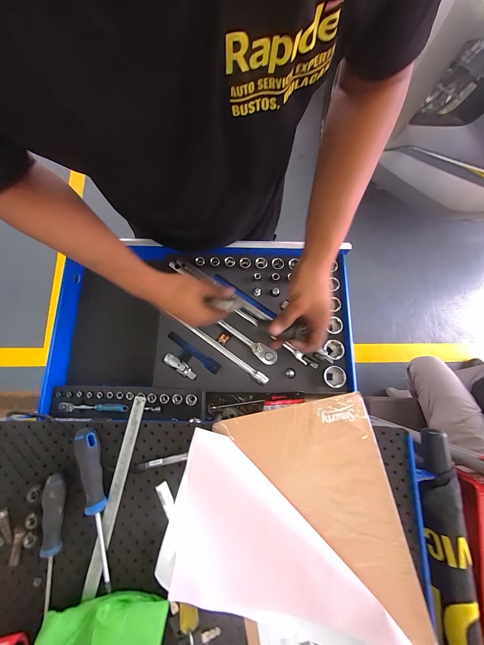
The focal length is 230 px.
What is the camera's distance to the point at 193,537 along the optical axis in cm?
31.6

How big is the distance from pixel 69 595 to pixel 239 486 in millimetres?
265

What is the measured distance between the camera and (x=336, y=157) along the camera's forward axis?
12.33 inches

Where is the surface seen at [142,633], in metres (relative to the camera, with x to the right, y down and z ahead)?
(-0.121, 0.379, 0.285)

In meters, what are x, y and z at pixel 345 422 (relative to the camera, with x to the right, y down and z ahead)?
(0.160, 0.154, 0.361)

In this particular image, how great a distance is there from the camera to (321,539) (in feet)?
1.03

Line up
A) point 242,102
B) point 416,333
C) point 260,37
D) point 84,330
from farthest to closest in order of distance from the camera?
point 416,333 → point 84,330 → point 242,102 → point 260,37

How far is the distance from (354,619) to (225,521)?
0.638ft

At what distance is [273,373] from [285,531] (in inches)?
9.11

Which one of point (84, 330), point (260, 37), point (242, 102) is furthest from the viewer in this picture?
point (84, 330)

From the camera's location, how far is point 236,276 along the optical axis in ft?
1.65

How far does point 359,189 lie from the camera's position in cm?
31.4

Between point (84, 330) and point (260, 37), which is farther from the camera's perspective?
point (84, 330)

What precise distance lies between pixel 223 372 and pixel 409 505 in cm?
34.8

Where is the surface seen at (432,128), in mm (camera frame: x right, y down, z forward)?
(703, -716, 866)

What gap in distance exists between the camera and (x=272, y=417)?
0.36 m

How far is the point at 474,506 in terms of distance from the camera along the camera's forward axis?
37.7 cm

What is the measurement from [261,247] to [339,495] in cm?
44.5

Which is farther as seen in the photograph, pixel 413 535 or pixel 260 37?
pixel 413 535

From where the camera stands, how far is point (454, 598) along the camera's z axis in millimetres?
354

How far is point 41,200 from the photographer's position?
0.31 metres

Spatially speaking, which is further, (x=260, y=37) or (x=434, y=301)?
(x=434, y=301)

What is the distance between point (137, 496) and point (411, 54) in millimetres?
642
